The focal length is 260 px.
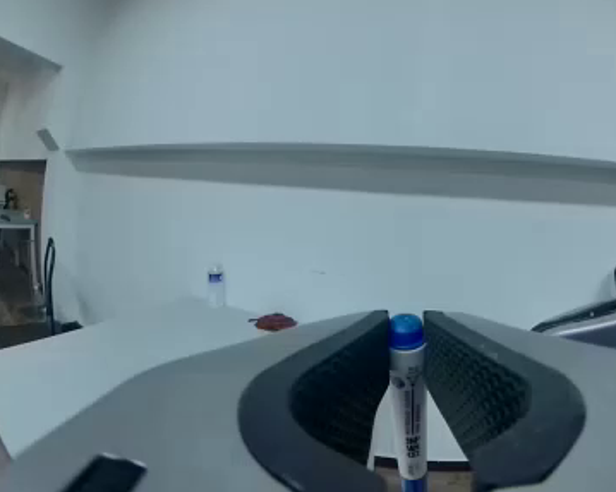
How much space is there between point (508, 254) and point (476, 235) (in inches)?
5.61

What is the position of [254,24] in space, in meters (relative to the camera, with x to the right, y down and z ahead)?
(-0.281, -0.858, 0.849)

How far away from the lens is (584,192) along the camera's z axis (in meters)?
0.566

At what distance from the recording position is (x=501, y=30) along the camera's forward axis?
1.451ft

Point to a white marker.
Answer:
[407,414]

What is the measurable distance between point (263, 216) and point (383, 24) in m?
0.848

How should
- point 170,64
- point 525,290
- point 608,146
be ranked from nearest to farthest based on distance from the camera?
point 608,146, point 525,290, point 170,64

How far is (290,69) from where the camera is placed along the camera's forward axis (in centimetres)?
80.2

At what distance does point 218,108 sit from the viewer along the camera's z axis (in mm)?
969

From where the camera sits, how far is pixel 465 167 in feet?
2.448

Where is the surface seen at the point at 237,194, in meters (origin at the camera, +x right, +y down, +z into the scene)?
(-0.306, -0.211, 1.139)

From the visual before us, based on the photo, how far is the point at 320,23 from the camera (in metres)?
0.713

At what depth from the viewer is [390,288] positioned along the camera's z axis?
92.7 centimetres

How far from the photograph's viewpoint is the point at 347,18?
0.662 meters

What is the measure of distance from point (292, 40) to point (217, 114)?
41.0 centimetres

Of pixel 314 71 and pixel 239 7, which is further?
pixel 239 7

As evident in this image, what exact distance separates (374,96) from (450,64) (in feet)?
0.849

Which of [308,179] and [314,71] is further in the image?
[308,179]
